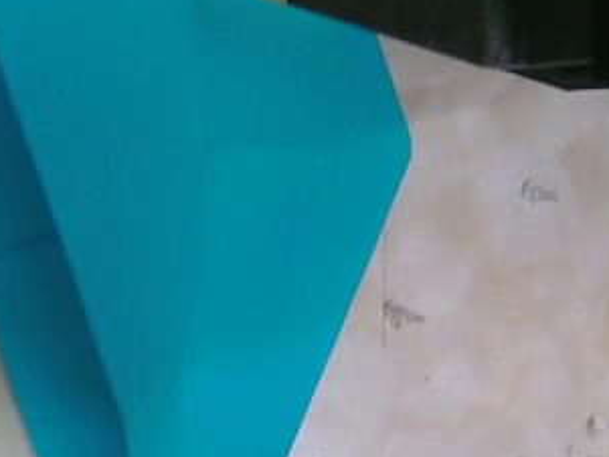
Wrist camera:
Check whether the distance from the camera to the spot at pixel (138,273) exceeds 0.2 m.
no
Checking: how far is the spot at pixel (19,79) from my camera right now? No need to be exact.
approximately 0.14 m
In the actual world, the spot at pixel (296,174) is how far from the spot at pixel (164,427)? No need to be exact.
approximately 0.06 m
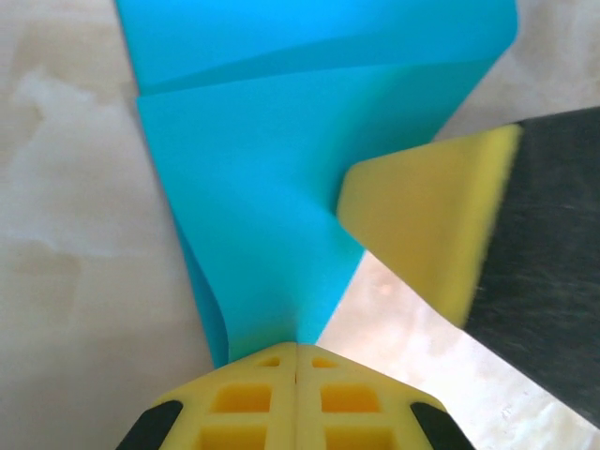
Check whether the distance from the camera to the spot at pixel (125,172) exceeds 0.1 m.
no
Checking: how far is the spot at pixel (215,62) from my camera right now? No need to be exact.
approximately 0.07 m
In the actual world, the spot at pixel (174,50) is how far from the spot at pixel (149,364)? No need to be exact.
approximately 0.06 m
